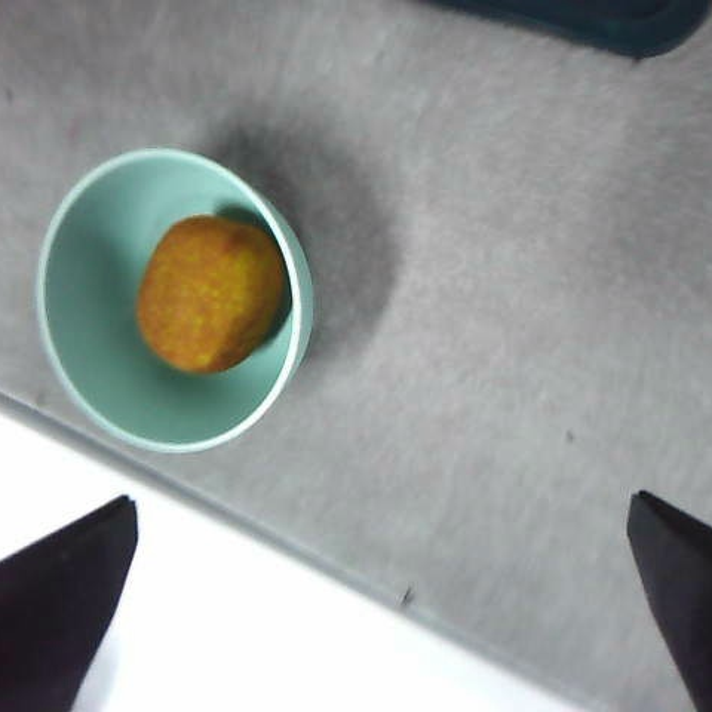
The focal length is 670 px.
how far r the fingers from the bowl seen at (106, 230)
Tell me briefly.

About 22.6 cm straight-line.

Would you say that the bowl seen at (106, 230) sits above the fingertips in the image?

Yes.

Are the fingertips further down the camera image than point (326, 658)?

No.

